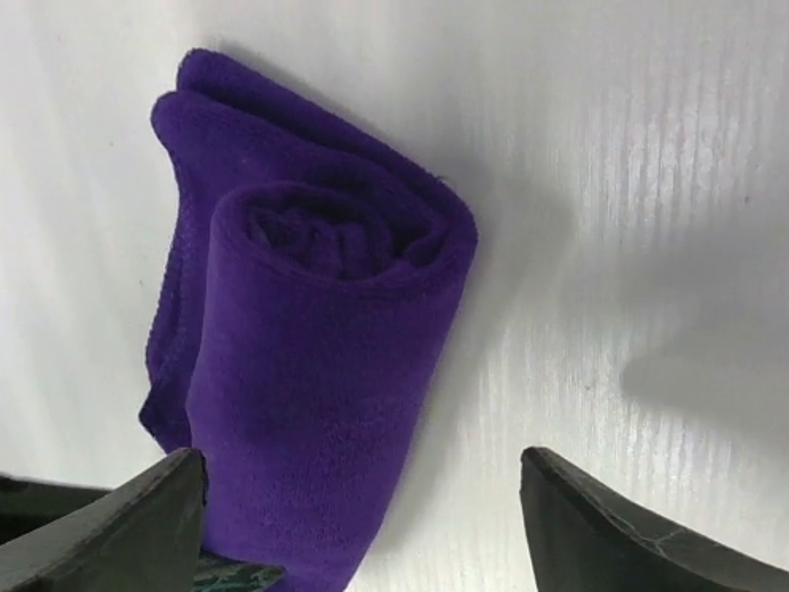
Q1. Along the direction of approach, how far does the deep purple towel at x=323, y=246 lie ahead of the tips?
Options: 9.9 cm | 4.9 cm
A1. 4.9 cm

Q2. Within 0.9 cm, is the end effector aimed at the deep purple towel?
Options: No | Yes
A2. No

